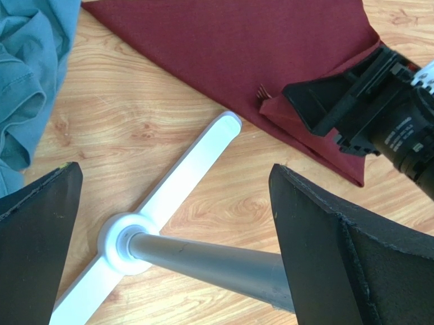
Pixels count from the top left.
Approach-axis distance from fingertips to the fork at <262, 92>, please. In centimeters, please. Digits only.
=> 26.6
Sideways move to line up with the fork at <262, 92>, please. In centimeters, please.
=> 11.3 to the right
